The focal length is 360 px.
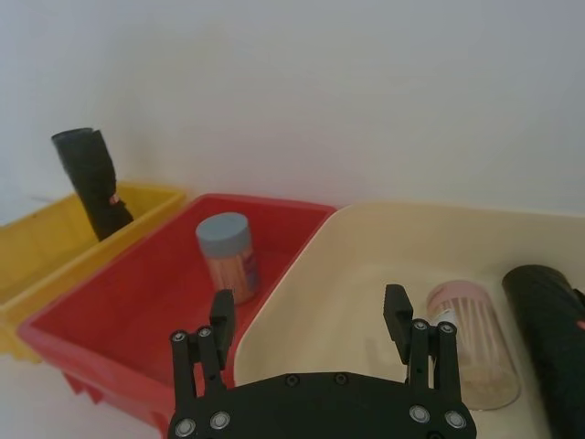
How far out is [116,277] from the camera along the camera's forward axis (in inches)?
14.80

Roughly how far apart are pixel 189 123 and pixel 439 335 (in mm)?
392

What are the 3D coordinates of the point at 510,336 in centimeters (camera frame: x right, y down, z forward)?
(18.3, 9.9, 30.2)

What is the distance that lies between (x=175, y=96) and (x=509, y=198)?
0.39 metres

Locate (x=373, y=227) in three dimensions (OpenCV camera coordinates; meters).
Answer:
(0.080, 0.008, 0.364)

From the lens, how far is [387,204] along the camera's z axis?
0.35m

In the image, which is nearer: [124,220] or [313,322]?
[313,322]

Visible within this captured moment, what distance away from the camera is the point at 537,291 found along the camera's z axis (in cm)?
31.1

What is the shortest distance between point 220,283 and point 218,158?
168mm

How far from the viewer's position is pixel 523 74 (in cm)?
29.5

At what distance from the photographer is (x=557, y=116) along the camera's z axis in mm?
302

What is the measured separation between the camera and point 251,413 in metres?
0.10

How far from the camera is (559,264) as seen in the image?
1.030 ft

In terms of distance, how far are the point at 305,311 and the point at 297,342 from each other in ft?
0.09

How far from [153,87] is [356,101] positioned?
25.3cm

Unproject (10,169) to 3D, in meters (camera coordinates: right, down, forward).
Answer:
(-0.531, -0.094, 0.666)

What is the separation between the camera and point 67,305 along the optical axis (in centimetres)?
33.2

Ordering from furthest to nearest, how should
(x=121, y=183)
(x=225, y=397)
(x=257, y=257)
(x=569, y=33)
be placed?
(x=121, y=183) > (x=257, y=257) > (x=569, y=33) > (x=225, y=397)

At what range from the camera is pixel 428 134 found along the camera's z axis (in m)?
0.35

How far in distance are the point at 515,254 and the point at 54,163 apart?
26.79 inches

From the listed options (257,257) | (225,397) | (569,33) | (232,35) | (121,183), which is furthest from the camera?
(121,183)

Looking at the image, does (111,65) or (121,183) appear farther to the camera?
(121,183)

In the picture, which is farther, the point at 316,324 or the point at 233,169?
the point at 233,169
